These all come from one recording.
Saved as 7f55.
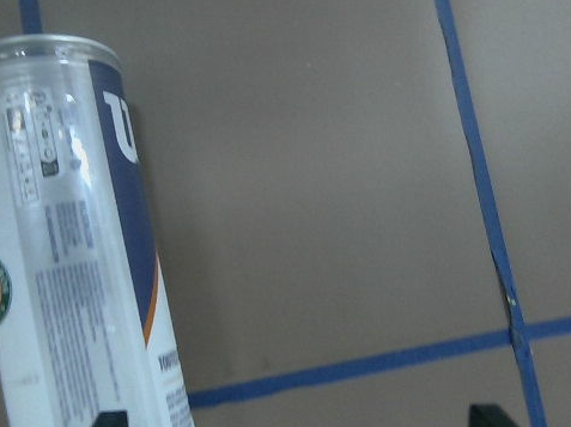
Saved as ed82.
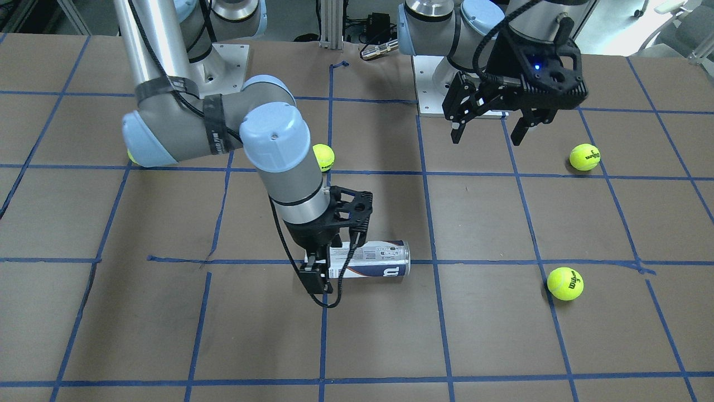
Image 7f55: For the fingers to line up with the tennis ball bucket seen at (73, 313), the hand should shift 8 centimeters to the left.
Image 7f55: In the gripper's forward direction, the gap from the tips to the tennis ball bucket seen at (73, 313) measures 5 centimeters.
